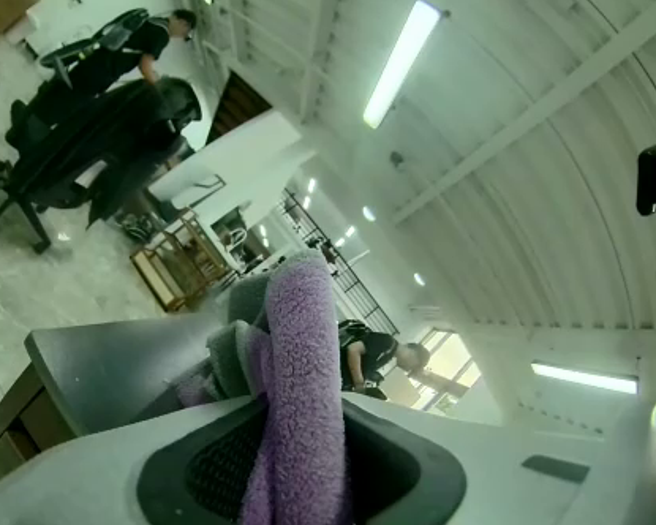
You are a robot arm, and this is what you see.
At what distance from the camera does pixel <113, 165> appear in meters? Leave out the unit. 0.83
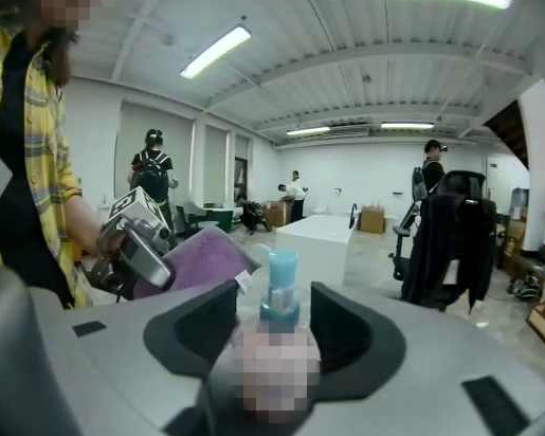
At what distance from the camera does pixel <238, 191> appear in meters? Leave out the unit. 4.83
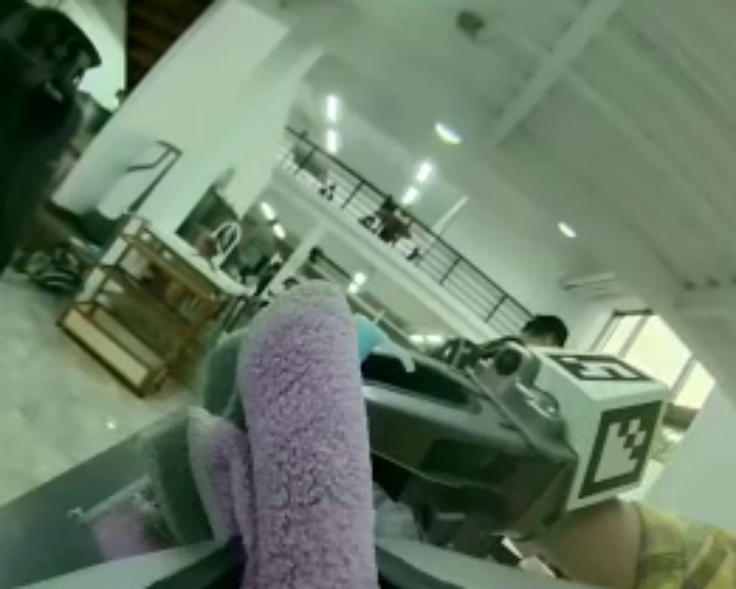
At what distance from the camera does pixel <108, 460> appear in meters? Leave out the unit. 0.27
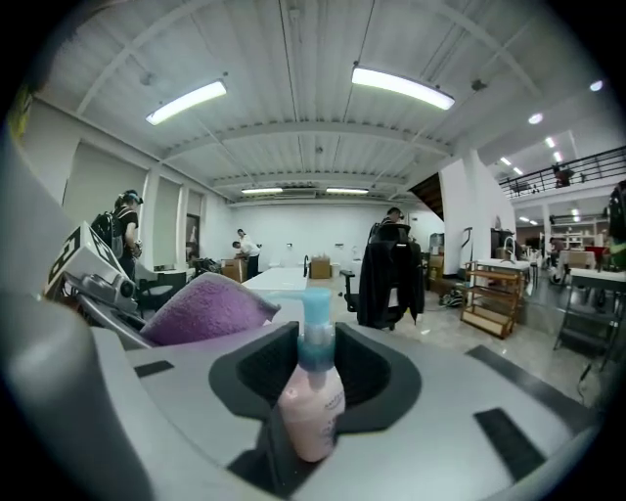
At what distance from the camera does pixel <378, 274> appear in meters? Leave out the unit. 1.06
